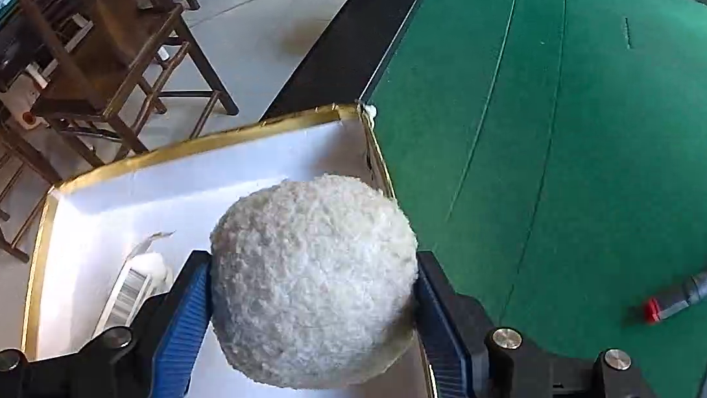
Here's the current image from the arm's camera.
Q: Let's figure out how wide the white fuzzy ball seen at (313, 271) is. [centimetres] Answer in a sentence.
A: A grasp on the white fuzzy ball seen at (313, 271) requires a jaw opening of about 5.8 centimetres.
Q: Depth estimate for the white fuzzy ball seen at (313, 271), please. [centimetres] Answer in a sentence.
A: The white fuzzy ball seen at (313, 271) has a depth from the camera of 10.2 centimetres.
